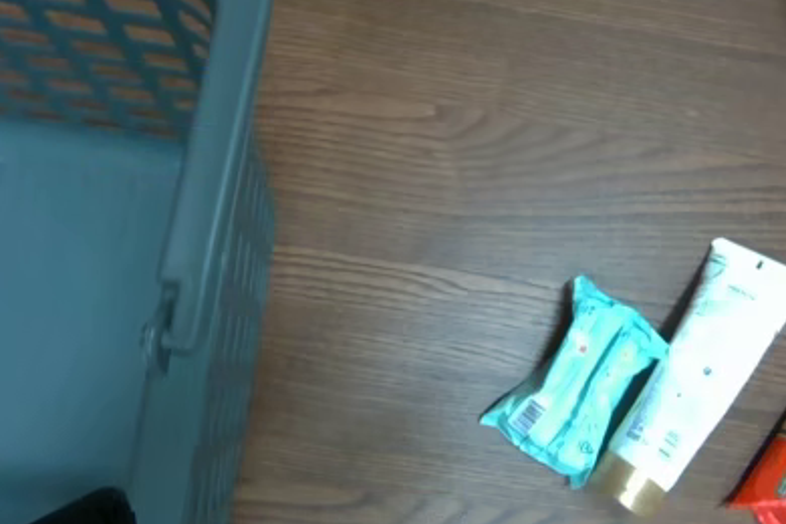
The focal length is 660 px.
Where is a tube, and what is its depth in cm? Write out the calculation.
Location: (752, 291)
Endpoints: (636, 513), (766, 258)
Apparent span = sqrt((766 - 636)^2 + (513 - 258)^2) = 286 px
Physical span: about 20.4 cm
Distance from the camera = focal length * physical span / apparent span = 660 * 20.4 / 286 = 47.1 cm
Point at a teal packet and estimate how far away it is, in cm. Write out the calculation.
Location: (551, 416)
Endpoints: (530, 454), (629, 307)
Apparent span = sqrt((629 - 530)^2 + (454 - 307)^2) = 177 px
Physical span: about 12.2 cm
Distance from the camera = focal length * physical span / apparent span = 660 * 12.2 / 177 = 45.5 cm
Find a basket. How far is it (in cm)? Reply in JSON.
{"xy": [49, 224], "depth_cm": 44.9}
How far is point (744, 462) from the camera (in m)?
0.480
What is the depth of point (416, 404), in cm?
46.3
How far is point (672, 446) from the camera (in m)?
0.431
